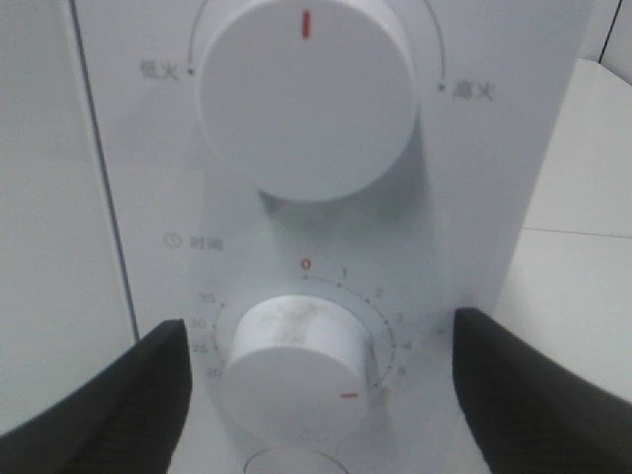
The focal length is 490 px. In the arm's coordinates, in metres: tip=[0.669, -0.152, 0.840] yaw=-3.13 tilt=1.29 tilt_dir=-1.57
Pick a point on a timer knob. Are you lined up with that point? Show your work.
Timer knob: pixel (297, 366)
Spot straight below the gripper: (316, 346)
Gap right in the picture: about -0.005 m
Gap up in the picture: about -0.007 m
Picture right, in the arm's axes = (cos(yaw), sin(yaw)) = (cos(-3.13), sin(-3.13)) = (-1.000, -0.012)
Picture up, in the arm's axes = (-sin(yaw), cos(yaw)) = (0.012, -1.000)
Move = gap right * picture right + gap up * picture up = -0.005 * (-1.000, -0.012) + (-0.007) * (0.012, -1.000) = (0.005, 0.007) m
Goal = tip + move = (0.669, -0.152) + (0.005, 0.007) = (0.674, -0.145) m
Length of the move = sqrt(0.005^2 + 0.007^2) = 0.009 m
Lined up (within 0.02 m)? 0.009 < 0.02, so yes
